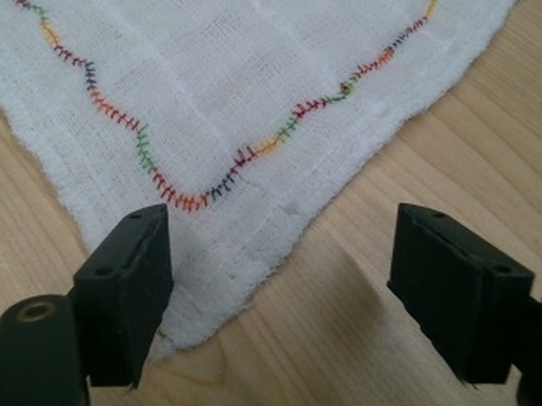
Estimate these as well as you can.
the cloth located at (230, 99) distance from the point at (87, 275): 89mm
the point at (87, 275) camera range: 61mm
viewer distance to the cloth located at (230, 99): 134mm
measured depth of the point at (162, 205): 89mm
camera-to-point at (218, 330) distance: 103mm
